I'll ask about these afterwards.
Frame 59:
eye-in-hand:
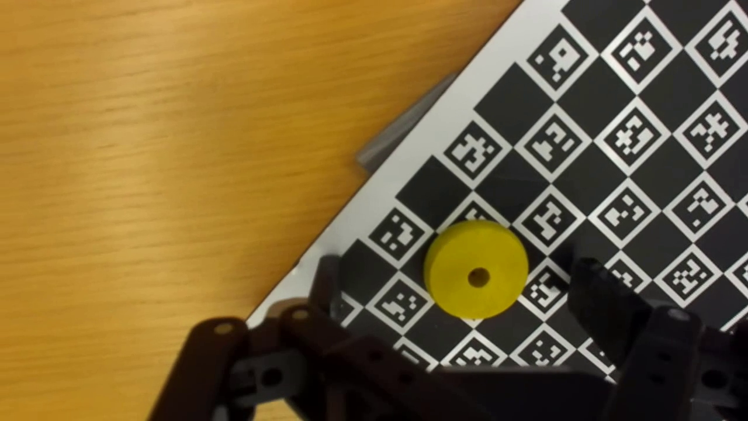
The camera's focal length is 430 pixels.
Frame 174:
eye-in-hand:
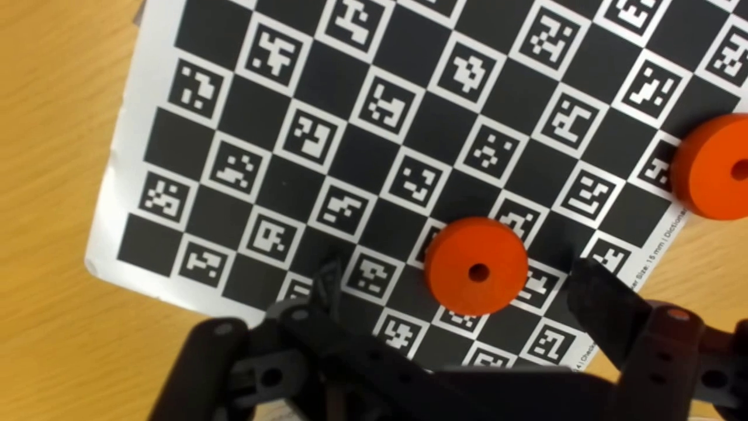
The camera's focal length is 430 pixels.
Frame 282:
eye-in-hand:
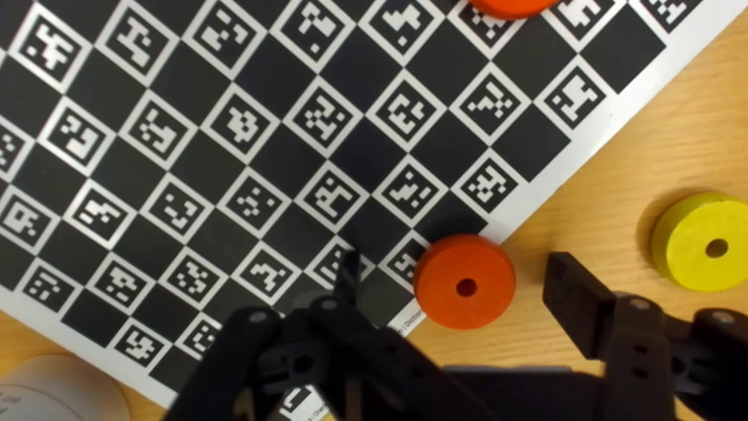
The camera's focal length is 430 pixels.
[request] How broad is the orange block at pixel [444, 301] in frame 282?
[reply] Maybe 36 mm.
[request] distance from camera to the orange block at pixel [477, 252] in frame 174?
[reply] Looks like 150 mm.
